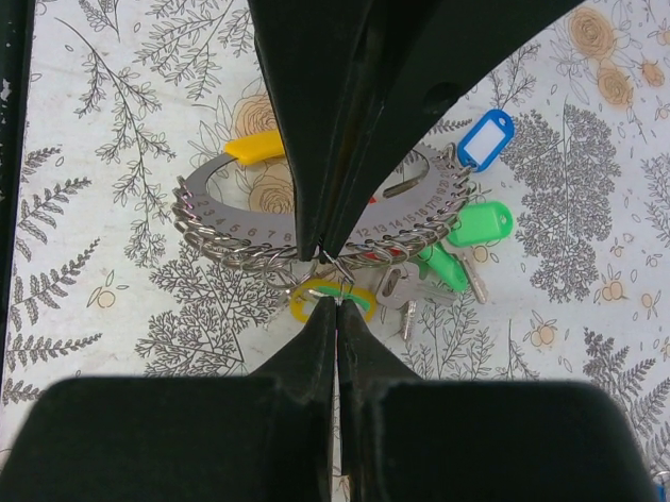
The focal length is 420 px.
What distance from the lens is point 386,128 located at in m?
0.094

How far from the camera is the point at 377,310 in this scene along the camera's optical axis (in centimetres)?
21.6

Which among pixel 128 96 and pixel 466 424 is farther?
pixel 128 96

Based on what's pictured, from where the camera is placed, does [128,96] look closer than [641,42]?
Yes

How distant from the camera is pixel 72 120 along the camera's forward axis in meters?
0.197

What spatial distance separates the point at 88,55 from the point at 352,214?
6.75 inches

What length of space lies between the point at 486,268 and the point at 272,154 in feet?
0.437

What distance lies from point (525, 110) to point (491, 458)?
10.86 inches

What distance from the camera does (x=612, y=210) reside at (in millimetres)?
263

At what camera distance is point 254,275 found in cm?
20.4

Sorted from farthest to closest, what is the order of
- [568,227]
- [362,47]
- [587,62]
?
1. [587,62]
2. [568,227]
3. [362,47]

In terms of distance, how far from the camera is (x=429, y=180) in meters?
0.195

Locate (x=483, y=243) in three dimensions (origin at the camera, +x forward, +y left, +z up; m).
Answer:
(0.237, -0.085, 0.005)

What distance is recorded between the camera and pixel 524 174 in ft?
0.827

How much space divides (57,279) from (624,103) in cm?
35.5

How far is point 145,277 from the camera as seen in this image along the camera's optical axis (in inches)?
7.59

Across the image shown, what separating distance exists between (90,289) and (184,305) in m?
0.041

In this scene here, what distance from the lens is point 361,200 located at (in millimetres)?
119

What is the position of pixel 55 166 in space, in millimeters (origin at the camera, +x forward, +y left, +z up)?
(192, 129, 39)

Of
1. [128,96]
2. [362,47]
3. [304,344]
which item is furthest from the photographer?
[128,96]

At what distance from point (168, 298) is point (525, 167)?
216 millimetres

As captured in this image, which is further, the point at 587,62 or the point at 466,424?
the point at 587,62

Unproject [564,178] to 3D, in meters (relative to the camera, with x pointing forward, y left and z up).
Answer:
(0.258, -0.144, 0.046)
